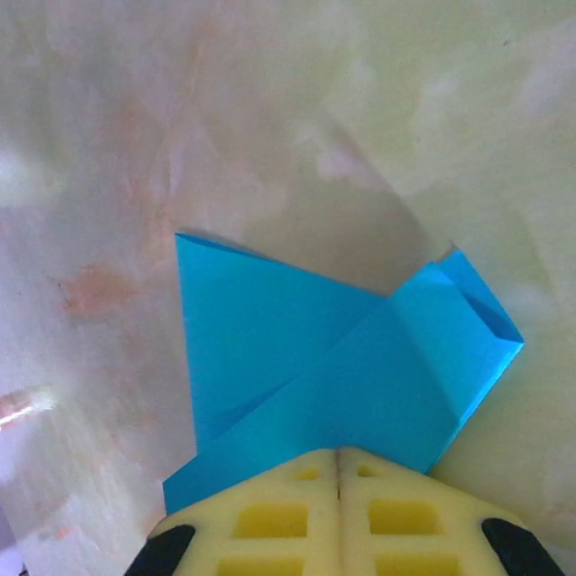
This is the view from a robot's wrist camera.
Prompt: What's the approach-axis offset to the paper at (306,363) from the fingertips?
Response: The fingertips would draw even with the paper at (306,363) after a forward move of 1.0 centimeters.

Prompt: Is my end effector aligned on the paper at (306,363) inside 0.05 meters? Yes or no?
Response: yes

